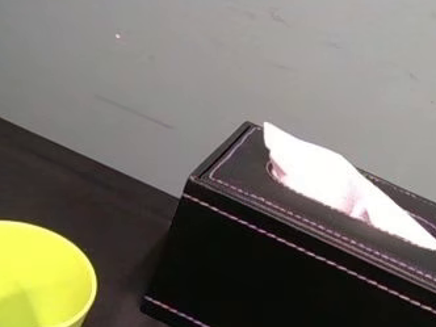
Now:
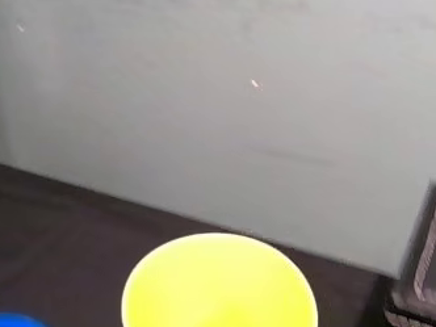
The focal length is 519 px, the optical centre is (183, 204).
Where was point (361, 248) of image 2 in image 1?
hidden
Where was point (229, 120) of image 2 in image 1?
[86, 67]
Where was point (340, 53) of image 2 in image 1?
[199, 26]
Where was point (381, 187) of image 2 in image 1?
hidden
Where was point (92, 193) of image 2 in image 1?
out of view
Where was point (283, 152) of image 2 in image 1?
[131, 110]
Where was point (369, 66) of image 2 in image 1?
[222, 44]
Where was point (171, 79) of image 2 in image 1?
[36, 14]
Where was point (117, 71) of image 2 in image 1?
out of view
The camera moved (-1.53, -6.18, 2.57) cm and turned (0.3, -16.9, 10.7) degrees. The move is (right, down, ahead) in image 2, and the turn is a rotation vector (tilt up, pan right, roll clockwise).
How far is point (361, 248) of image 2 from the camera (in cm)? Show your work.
Same point in image 1: hidden, so can't triangulate
Depth by eye ≈ 68.0 cm
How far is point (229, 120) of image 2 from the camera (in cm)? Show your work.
Same point in image 1: (86, 67)
Lens distortion: small
Without the rotation = (86, 67) rotated by (-0.3, 16.9, -10.7) degrees = (216, 78)
Parallax in y = 78 - 120 = -42 px
Pixels from centre = 78 - 204 = -126 px
Depth = (focal length · move down - pixels from centre · move ahead) / parallax = (519 · (-6.18) - (-126) · 2.57) / (-42) = (-3207.42 - (-323.82)) / (-42) = -2883.6 / (-42) = 68.7 cm
